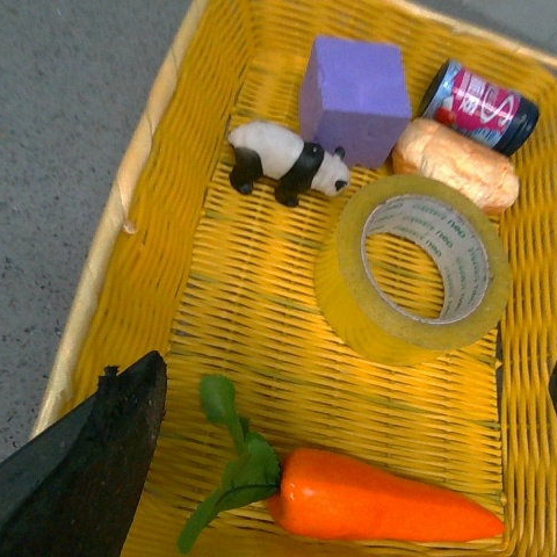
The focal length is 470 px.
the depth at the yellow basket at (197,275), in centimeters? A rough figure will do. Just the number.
27
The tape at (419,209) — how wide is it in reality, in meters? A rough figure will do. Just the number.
0.12
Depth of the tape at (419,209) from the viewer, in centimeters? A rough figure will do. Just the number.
29
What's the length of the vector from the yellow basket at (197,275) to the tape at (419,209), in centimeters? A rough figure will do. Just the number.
14
